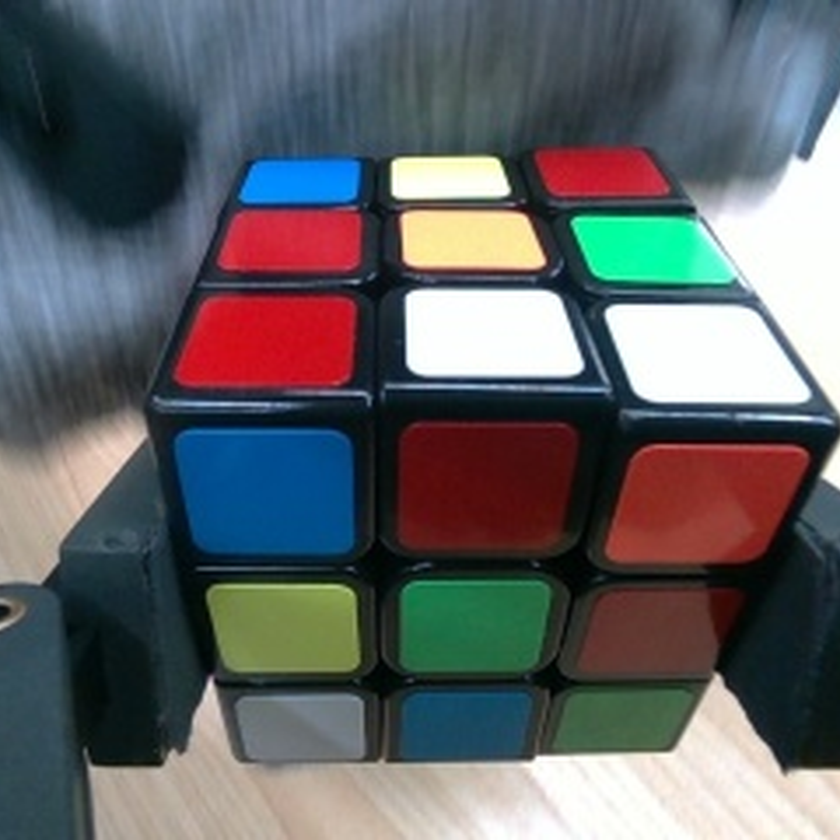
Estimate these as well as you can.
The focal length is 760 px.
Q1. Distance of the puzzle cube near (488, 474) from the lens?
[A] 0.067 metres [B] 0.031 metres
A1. [A] 0.067 metres

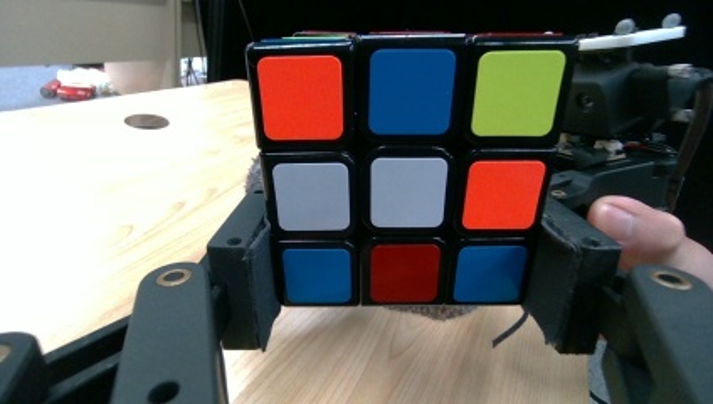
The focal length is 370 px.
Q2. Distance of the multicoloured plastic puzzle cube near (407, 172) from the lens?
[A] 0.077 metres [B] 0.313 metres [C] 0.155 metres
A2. [A] 0.077 metres

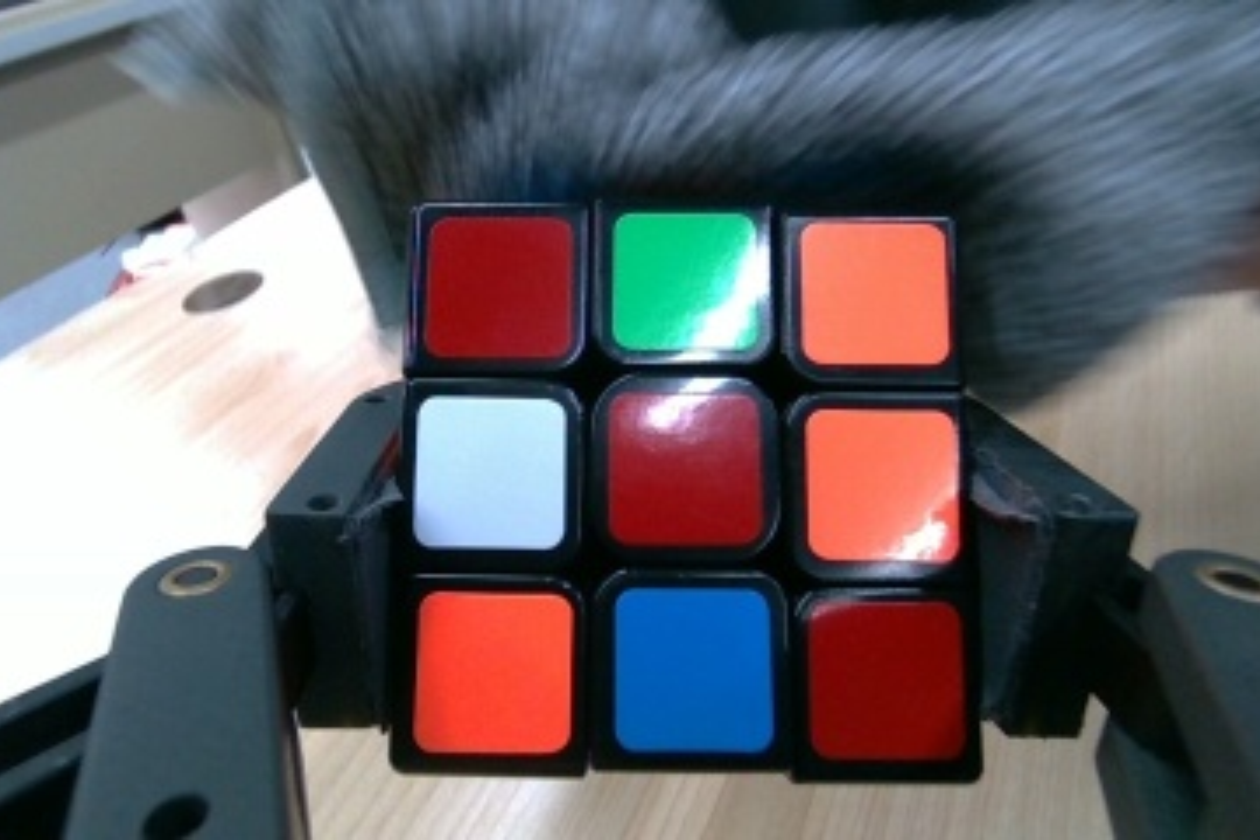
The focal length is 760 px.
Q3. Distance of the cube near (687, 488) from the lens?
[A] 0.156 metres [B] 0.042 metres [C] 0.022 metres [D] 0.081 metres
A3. [D] 0.081 metres

